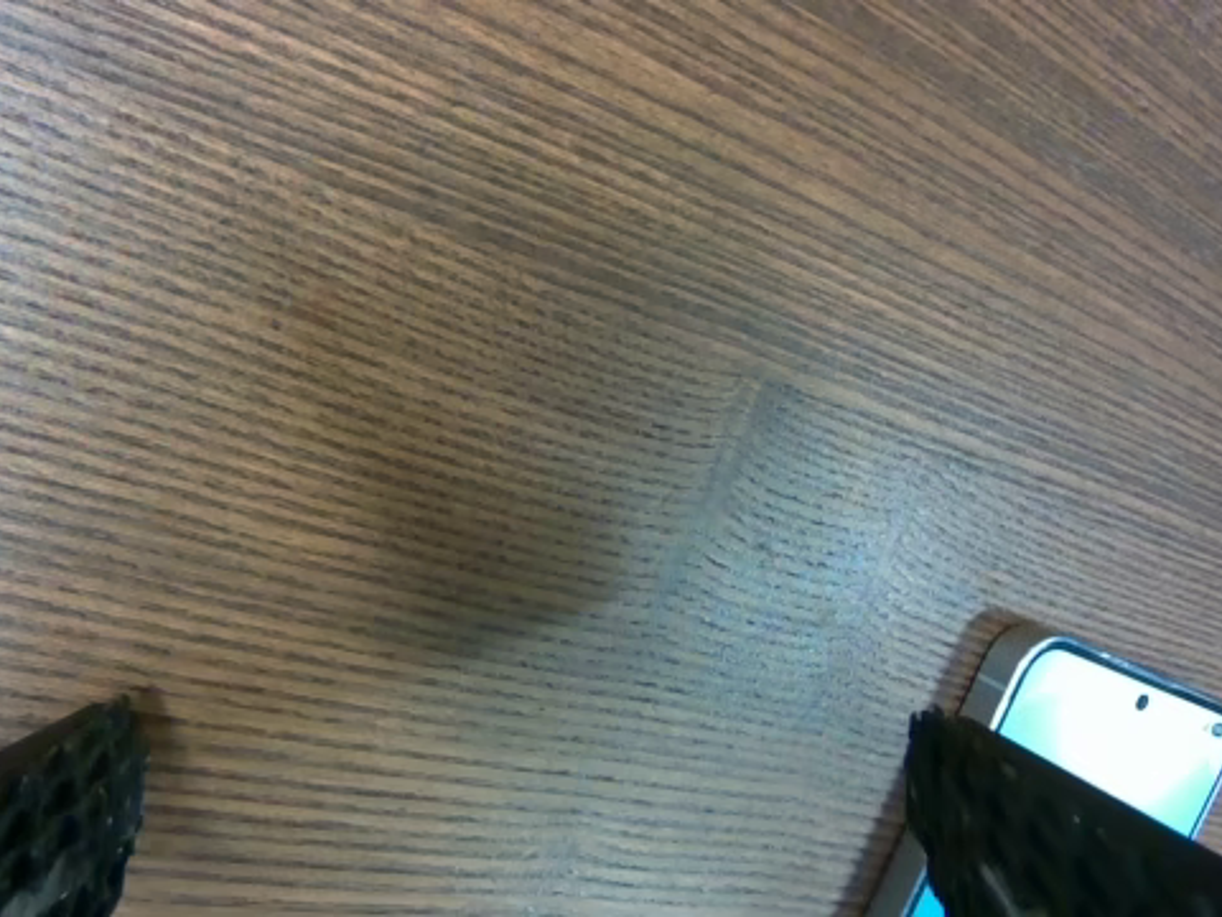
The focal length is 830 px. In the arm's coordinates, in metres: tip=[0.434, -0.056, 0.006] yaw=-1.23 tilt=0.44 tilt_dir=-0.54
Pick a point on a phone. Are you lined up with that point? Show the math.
Phone: pixel (1139, 734)
Going straight down, the gripper lands at: (480, 677)
Error right in the image ≈ 0.132 m
Error up in the image ≈ -0.030 m
Image right, in the arm's axes = (cos(yaw), sin(yaw)) = (cos(-1.23), sin(-1.23)) = (0.334, -0.942)
Image up, in the arm's axes = (-sin(yaw), cos(yaw)) = (0.942, 0.334)
Move = error right × image right + error up × image up = 0.132 × (0.334, -0.942) + (-0.030) × (0.942, 0.334) = (0.016, -0.134) m
Goal = tip + move = (0.434, -0.056) + (0.016, -0.134) = (0.450, -0.190) m
Length of the move = √(0.016² + (-0.134)²) = 0.135 m
Lined up (within 0.02 m)? 0.135 ≥ 0.02, so no
